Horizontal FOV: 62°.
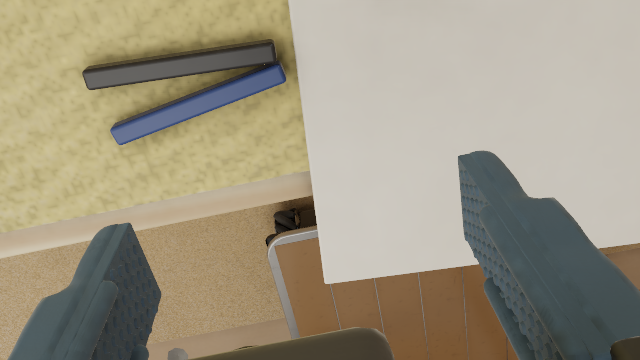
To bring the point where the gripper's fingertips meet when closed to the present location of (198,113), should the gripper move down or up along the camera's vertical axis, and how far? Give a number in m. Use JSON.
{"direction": "up", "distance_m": 0.046}

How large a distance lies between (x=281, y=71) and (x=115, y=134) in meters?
0.087

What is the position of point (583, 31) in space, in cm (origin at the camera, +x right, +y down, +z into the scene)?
(12.9, -7.2, 25.9)

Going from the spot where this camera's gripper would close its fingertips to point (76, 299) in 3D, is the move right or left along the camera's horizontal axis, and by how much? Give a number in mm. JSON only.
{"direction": "left", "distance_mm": 51}

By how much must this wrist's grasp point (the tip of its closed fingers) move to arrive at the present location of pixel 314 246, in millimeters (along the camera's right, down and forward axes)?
(-5, 114, 870)

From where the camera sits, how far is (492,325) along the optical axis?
1169 millimetres

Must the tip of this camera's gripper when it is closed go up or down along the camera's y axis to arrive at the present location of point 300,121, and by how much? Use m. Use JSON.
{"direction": "up", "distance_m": 0.044}

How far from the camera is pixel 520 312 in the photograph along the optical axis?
0.116m

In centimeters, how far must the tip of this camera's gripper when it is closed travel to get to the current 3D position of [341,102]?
12.3

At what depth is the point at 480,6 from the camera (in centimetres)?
25.0

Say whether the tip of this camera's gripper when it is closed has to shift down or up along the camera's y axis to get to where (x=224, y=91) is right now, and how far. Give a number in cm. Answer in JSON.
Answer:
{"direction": "up", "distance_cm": 5.6}

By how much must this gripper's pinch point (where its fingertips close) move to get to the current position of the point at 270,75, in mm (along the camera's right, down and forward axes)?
(-18, -64, 93)

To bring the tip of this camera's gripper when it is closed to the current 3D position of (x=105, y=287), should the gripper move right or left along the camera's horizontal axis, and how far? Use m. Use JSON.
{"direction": "left", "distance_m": 0.046}

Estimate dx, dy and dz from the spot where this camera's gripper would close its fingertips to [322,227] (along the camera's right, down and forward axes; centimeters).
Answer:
(0.7, 1.3, 14.3)

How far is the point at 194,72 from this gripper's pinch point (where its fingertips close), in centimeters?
12.3

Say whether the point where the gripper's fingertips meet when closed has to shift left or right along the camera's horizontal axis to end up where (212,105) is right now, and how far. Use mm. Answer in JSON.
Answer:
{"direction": "left", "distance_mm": 46}

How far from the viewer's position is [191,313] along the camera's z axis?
1.262 m

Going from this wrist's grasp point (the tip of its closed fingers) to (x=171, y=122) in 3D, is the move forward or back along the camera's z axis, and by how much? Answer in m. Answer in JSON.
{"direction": "forward", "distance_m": 0.100}
